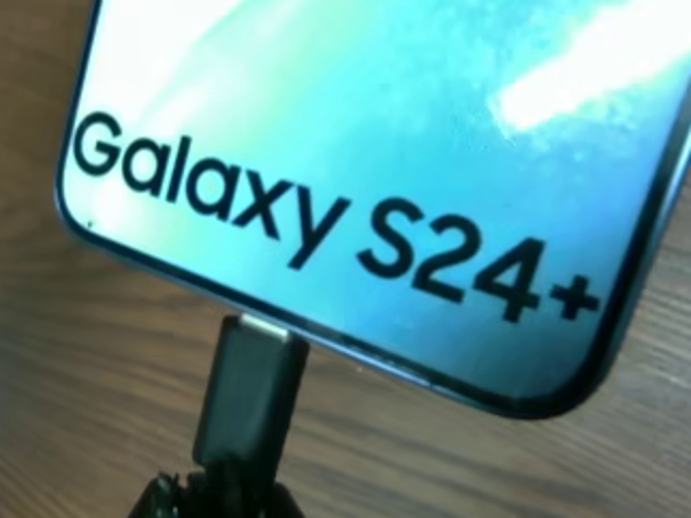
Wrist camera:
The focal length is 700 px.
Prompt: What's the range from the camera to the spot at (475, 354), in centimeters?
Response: 7.7 centimeters

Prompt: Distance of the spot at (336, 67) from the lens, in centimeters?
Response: 8.2 centimeters

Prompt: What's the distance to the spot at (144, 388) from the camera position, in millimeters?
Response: 321 millimeters

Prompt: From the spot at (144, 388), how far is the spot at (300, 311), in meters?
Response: 0.261 meters

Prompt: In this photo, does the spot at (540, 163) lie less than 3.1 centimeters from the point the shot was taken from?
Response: no

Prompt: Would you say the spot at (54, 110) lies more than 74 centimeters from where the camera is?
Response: no

